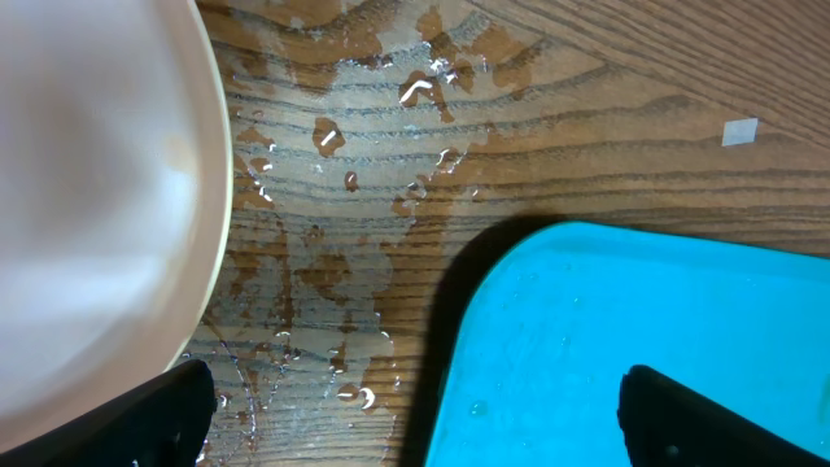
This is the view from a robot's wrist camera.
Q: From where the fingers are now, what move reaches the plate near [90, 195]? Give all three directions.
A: left: 0.092 m; up: 0.030 m; forward: 0.040 m
